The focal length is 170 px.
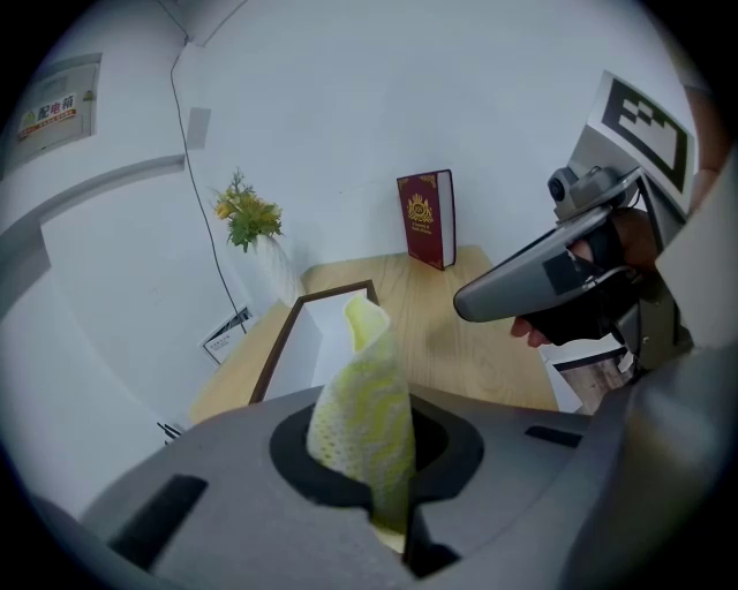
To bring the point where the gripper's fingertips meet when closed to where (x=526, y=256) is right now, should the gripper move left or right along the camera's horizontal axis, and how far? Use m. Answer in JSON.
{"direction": "right", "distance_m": 0.072}

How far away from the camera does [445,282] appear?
0.360m

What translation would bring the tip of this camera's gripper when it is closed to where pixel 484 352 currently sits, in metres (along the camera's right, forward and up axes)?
(0.153, 0.097, -0.028)

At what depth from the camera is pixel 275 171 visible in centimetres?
50.3

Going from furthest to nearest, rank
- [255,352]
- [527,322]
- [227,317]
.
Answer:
[227,317] > [255,352] > [527,322]

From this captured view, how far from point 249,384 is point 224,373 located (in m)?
0.103

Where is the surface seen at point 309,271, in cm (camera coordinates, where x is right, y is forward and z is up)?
(-22.4, 64.1, 8.5)

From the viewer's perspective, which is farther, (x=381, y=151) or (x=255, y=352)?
(x=381, y=151)

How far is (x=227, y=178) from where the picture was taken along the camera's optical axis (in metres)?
0.550

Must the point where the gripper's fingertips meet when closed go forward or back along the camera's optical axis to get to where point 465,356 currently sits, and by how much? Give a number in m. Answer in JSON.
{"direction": "forward", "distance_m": 0.102}

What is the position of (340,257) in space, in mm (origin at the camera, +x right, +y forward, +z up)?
(-102, 626, 133)

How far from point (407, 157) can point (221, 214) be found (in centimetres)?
47.0

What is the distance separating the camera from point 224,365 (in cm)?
31.7

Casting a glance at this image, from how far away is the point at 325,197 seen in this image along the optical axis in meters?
0.519

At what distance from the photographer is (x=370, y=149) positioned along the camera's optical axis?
15.98 inches

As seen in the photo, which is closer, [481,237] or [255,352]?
[255,352]

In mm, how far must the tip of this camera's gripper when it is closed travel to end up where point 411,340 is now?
165

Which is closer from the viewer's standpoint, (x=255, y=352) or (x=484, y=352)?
(x=484, y=352)

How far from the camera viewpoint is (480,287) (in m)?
0.091

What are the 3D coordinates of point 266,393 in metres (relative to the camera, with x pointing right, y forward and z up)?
(-0.103, 0.148, -0.102)

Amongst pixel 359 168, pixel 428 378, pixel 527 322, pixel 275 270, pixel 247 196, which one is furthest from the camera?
pixel 359 168

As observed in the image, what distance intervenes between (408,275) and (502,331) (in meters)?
0.247

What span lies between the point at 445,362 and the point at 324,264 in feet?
1.824

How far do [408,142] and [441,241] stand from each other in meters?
0.293

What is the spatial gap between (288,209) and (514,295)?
69.4 cm

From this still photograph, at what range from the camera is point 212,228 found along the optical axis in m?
0.626

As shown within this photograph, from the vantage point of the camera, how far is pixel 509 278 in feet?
0.247
